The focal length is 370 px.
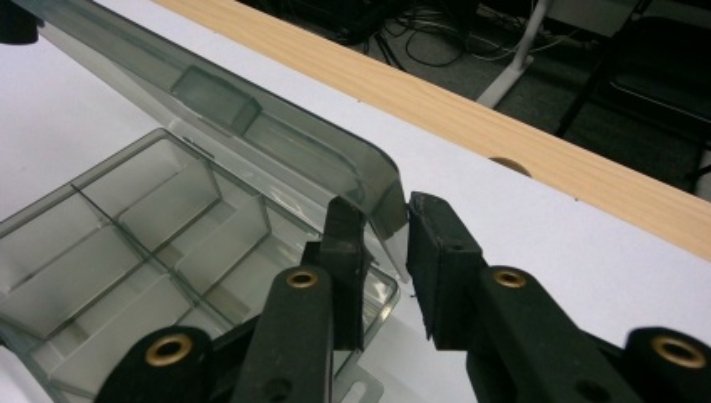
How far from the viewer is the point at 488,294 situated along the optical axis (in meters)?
0.064

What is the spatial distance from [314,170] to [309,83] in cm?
30.5

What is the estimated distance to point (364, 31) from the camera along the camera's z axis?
157.0 cm

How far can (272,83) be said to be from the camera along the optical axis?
355mm

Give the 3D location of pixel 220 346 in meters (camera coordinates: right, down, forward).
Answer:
(-0.023, 0.025, 0.061)

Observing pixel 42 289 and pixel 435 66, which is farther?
pixel 435 66

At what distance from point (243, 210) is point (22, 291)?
110 mm

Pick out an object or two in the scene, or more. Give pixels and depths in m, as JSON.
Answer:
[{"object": "dividers", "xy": [126, 227], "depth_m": 0.206}]

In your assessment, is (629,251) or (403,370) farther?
(629,251)

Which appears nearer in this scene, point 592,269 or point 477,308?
point 477,308

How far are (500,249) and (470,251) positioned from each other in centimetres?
19.6

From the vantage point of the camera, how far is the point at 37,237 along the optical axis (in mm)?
215

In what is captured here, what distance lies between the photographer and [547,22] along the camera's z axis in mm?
1586

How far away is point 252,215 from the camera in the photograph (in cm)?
21.9

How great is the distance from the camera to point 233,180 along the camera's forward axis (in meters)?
0.231

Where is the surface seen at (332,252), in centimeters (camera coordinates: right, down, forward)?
(-0.4, 1.0, 7.3)

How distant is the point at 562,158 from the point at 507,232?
5.30 inches

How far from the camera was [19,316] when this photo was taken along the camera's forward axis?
180 mm
